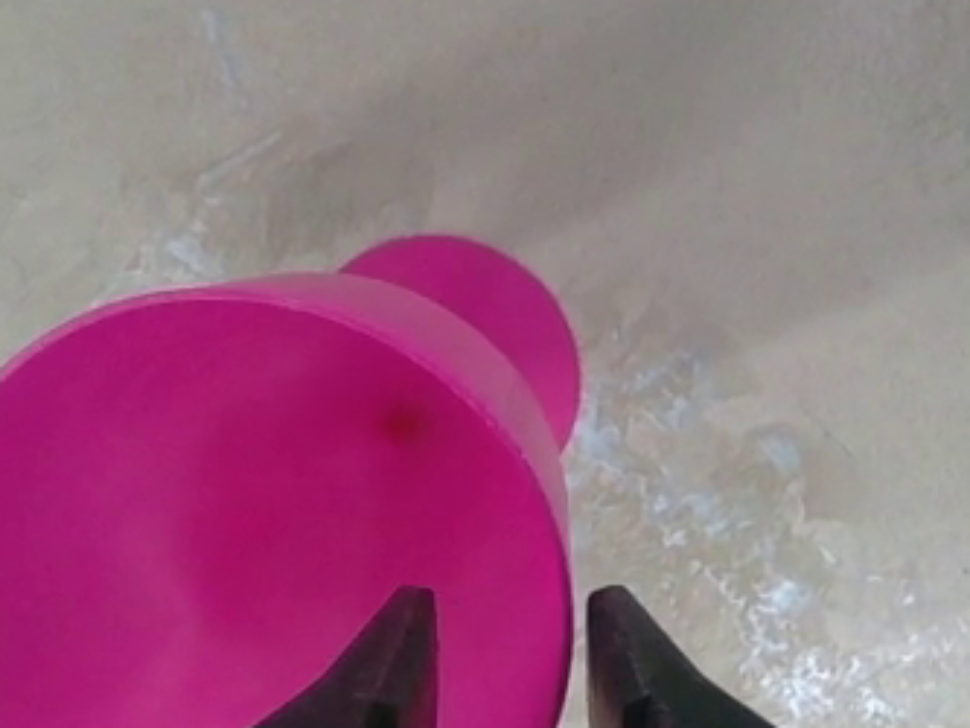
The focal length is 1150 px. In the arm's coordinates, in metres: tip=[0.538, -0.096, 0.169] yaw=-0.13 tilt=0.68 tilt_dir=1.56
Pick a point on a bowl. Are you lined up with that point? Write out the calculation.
Bowl: pixel (240, 528)
Going straight down, the gripper lands at: (573, 420)
Error right in the picture ≈ -0.047 m
Error up in the picture ≈ 0.002 m
Picture right, in the arm's axes = (cos(yaw), sin(yaw)) = (cos(-0.13), sin(-0.13)) = (0.992, -0.130)
Picture up, in the arm's axes = (-sin(yaw), cos(yaw)) = (0.130, 0.992)
Move = error right × picture right + error up × picture up = -0.047 × (0.992, -0.130) + 0.002 × (0.130, 0.992) = (-0.046, 0.008) m
Target = tip + move = (0.538, -0.096) + (-0.046, 0.008) = (0.492, -0.088) m
Length of the move = √((-0.046)² + 0.008²) = 0.047 m
Lined up (within 0.02 m)? 0.047 ≥ 0.02, so no
